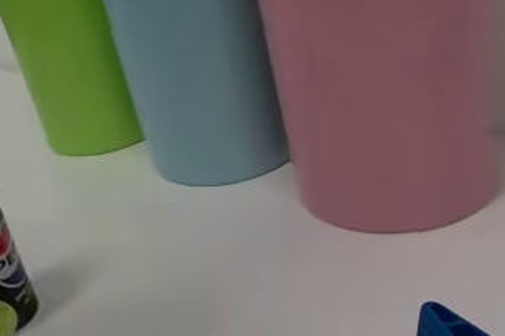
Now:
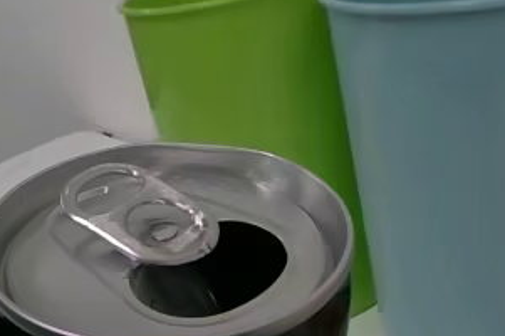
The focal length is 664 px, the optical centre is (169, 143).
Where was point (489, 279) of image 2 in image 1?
[168, 79]
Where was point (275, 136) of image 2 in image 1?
[74, 27]
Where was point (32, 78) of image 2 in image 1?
out of view
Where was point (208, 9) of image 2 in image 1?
out of view
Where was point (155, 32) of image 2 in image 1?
out of view
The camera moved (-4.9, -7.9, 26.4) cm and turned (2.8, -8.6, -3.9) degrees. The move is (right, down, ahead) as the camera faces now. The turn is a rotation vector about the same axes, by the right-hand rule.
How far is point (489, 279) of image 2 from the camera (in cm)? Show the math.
Match in image 1: (168, 79)
Lens distortion: small
Without the rotation = (168, 79) rotated by (-2.8, 8.6, 3.9) degrees = (271, 115)
Shift in x = 271 - 489 = -218 px
Pixels from centre = 271 - 169 = 102 px
Depth = (focal length * move right - pixels from centre * move ahead) / shift = (664 * (-4.9) - 102 * 26.4) / (-218) = (-3253.6 - 2692.8) / (-218) = -5946.4 / (-218) = 27.3 cm
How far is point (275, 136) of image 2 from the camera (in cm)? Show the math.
Match in image 1: (74, 27)
Lens distortion: small
Without the rotation = (74, 27) rotated by (-2.8, 8.6, 3.9) degrees = (181, 58)
Shift in x = 181 - 275 = -94 px
Pixels from centre = 181 - 169 = 12 px
Depth = (focal length * move right - pixels from centre * move ahead) / shift = (664 * (-4.9) - 12 * 26.4) / (-94) = (-3253.6 - 316.8) / (-94) = -3570.4 / (-94) = 38.0 cm
